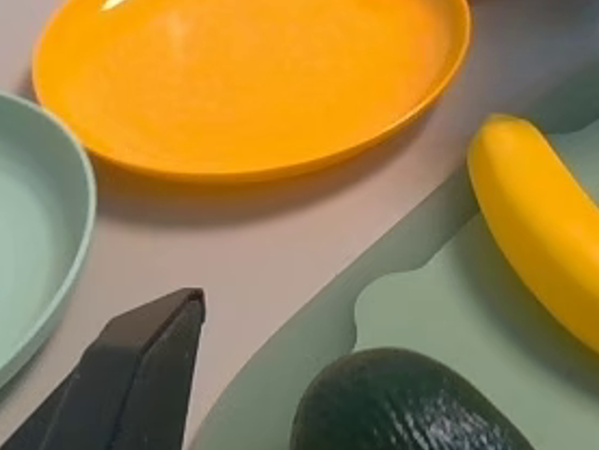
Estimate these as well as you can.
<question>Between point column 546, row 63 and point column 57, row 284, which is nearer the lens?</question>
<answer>Point column 57, row 284</answer>
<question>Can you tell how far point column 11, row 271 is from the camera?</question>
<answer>0.343 m</answer>
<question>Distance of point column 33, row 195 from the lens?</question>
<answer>0.366 m</answer>
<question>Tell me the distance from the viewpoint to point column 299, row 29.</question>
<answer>0.416 m</answer>
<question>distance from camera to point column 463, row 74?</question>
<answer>0.385 m</answer>
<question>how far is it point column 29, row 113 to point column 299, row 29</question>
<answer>0.129 m</answer>
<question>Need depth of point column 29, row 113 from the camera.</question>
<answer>0.378 m</answer>
